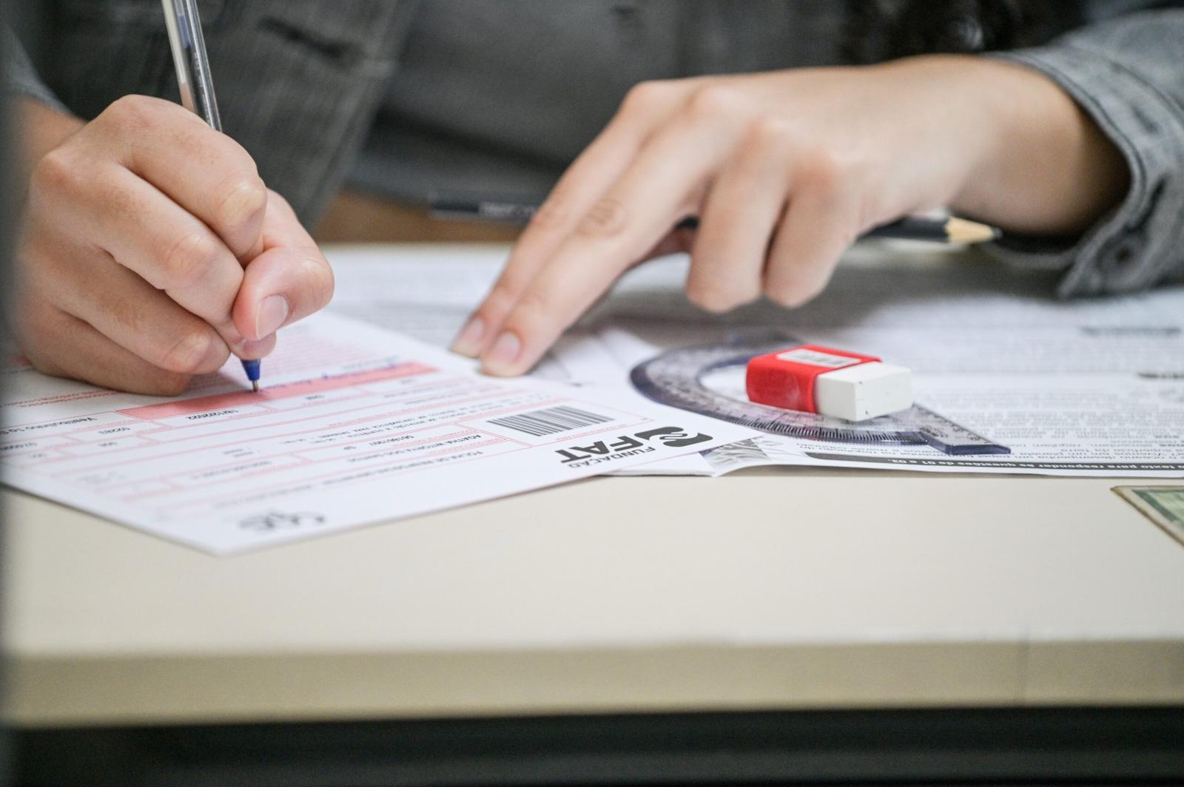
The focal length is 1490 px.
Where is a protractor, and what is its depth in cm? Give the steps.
Position in the image: (730, 402)
Edges: (633, 367), (1006, 453)
Size in the image = sqrt((1006 - 633)^2 + (453 - 367)^2) = 383 px
Physical size: about 9.9 cm
Distance from the camera = focal length * physical size / size in the image = 1490 * 9.9 / 383 = 38.5 cm
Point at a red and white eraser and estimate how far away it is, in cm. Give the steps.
Position in the image: (829, 382)
Edges: (747, 374), (912, 390)
Size in the image = sqrt((912 - 747)^2 + (390 - 374)^2) = 166 px
Physical size: about 4.2 cm
Distance from the camera = focal length * physical size / size in the image = 1490 * 4.2 / 166 = 37.7 cm
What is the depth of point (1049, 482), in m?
0.34
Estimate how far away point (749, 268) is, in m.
0.46
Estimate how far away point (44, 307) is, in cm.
37.7
